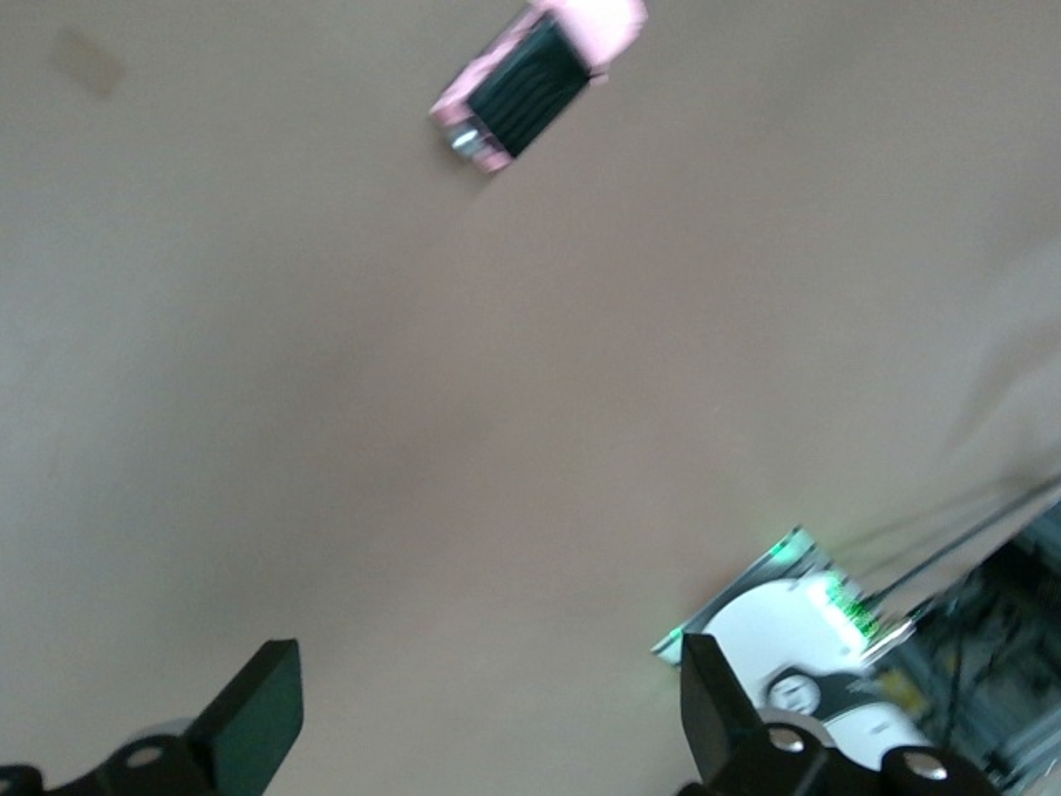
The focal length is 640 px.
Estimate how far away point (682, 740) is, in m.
0.72
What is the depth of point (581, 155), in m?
0.41
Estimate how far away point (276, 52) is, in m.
0.35
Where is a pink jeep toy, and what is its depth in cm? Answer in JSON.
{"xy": [534, 80], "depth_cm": 38.0}
